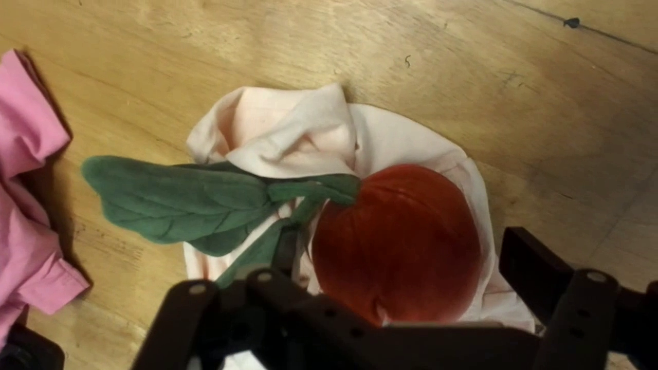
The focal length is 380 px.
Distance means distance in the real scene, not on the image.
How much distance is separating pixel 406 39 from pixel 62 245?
306 mm

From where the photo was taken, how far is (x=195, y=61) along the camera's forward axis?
23.1 cm

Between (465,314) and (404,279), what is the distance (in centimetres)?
8.1

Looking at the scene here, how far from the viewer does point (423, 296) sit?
0.149 meters

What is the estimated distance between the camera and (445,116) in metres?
0.203

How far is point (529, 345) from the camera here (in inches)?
3.46

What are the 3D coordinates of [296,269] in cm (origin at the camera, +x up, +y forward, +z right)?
(-2.9, 13.3, -1.2)

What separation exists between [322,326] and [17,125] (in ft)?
0.943

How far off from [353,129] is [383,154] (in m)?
0.025

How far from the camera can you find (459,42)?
19.1cm

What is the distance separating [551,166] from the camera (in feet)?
0.647

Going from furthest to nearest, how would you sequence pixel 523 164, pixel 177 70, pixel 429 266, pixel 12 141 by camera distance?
pixel 12 141 > pixel 177 70 > pixel 523 164 > pixel 429 266

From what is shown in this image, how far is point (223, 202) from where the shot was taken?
0.168m

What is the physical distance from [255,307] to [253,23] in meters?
0.167

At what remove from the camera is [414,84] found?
7.97 inches

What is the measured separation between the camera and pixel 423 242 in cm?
15.1

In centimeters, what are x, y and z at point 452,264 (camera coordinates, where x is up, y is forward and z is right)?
(-3.2, 15.3, 4.9)

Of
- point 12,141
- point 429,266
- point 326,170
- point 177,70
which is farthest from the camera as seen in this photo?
point 12,141

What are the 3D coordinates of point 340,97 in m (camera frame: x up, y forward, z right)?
(0.047, 0.196, 0.005)

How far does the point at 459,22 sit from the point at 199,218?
0.160m

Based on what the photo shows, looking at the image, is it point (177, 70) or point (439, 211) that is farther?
point (177, 70)

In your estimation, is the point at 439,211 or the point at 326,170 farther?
the point at 326,170

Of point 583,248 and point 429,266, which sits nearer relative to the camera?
point 429,266
